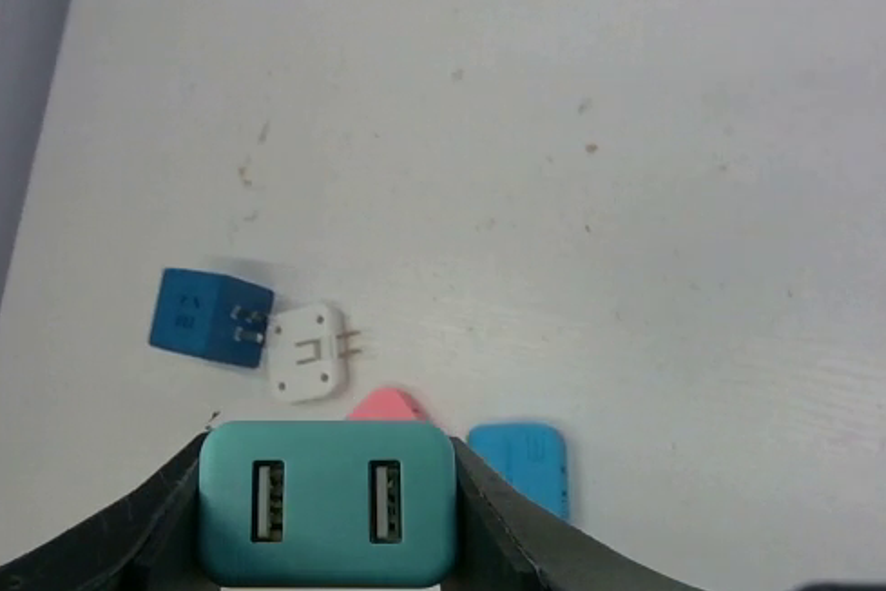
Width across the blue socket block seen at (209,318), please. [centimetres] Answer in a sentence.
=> The real width of the blue socket block seen at (209,318) is roughly 7.9 cm.
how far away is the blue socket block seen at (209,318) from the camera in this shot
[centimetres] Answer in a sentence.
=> The blue socket block seen at (209,318) has a depth from the camera of 47.8 cm.
